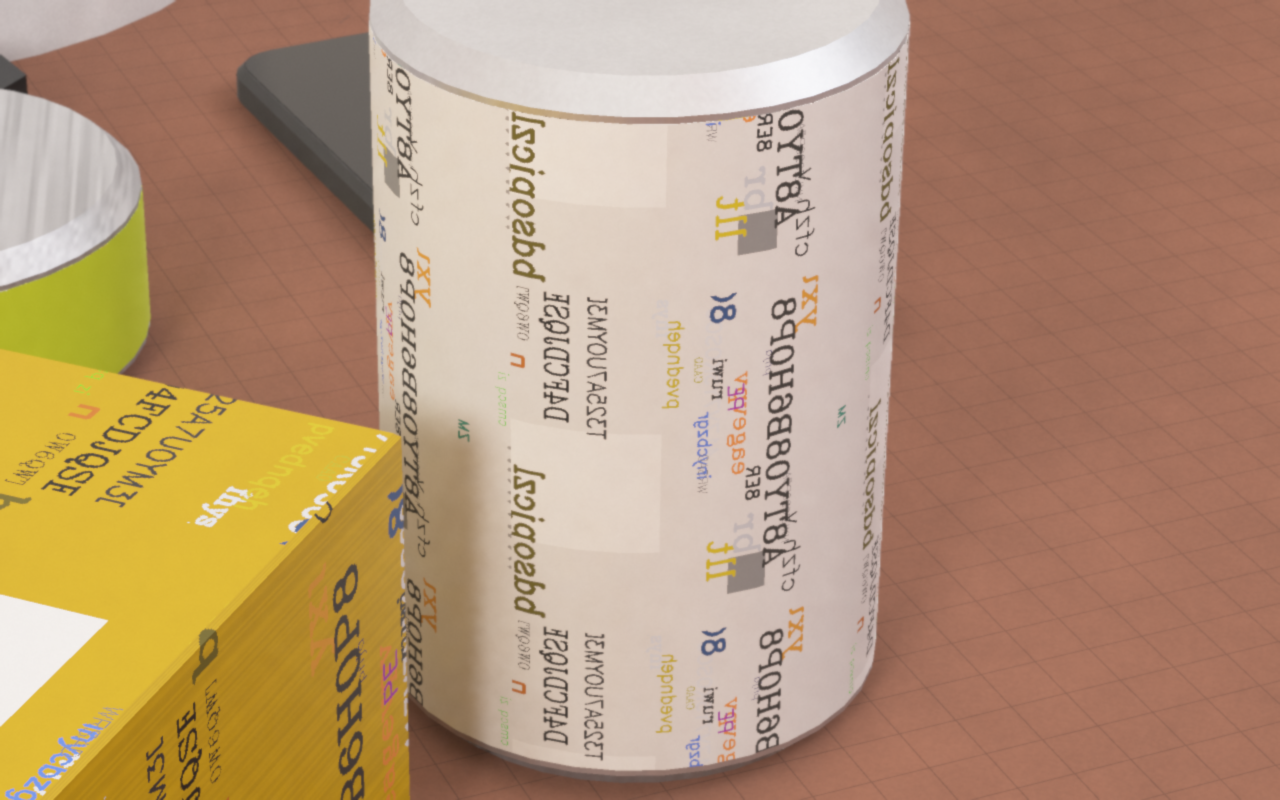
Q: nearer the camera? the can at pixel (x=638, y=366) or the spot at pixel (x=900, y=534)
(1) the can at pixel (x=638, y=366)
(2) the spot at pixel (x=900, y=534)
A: (1)
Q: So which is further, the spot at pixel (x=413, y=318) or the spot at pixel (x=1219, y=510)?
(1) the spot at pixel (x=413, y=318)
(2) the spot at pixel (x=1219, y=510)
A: (2)
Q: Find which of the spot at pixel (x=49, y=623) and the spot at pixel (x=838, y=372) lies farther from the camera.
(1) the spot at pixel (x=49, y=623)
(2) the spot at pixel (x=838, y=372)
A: (2)
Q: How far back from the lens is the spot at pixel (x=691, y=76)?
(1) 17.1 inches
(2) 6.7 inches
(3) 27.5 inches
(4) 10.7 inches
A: (1)
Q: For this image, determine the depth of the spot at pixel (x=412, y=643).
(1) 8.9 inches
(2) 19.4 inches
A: (2)
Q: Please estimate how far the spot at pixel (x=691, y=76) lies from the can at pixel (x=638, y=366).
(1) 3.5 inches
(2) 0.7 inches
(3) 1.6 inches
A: (3)
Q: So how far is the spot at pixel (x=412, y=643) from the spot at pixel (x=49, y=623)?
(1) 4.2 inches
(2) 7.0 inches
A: (1)
